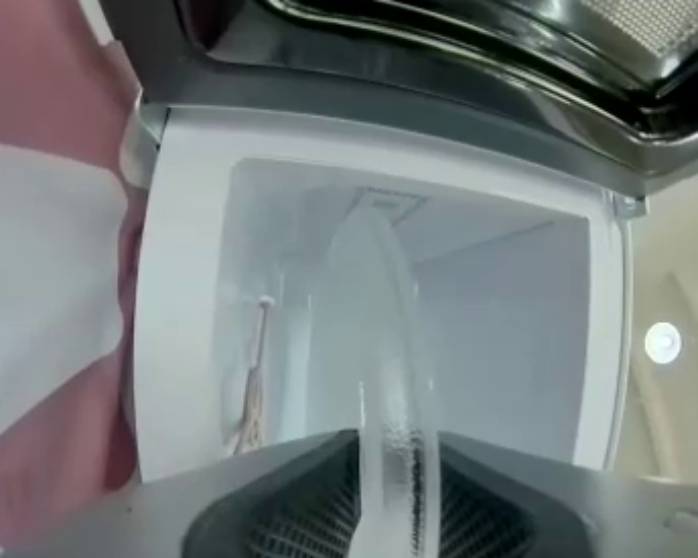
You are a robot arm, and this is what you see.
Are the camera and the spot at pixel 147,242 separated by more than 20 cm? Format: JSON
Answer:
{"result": false}
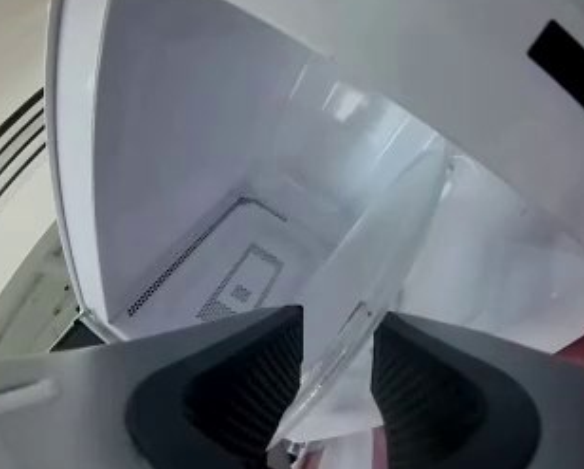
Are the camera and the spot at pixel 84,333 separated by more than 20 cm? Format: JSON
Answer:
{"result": true}
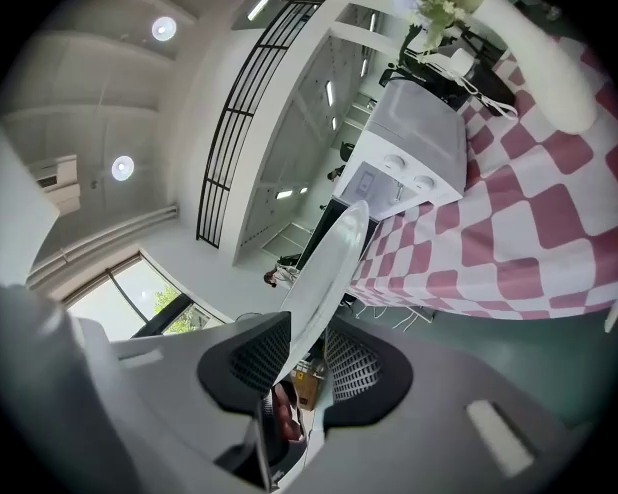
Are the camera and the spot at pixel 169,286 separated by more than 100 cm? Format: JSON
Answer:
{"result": true}
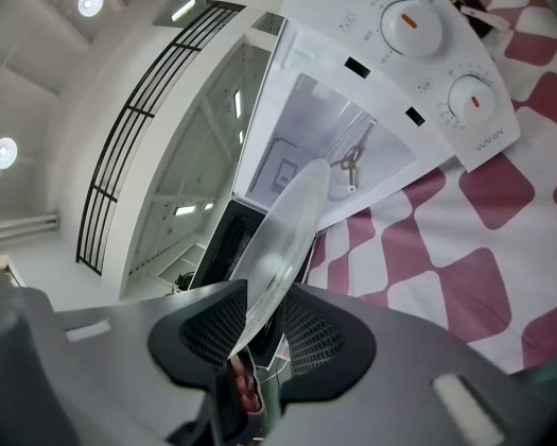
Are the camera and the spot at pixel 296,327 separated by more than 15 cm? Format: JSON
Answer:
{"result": false}
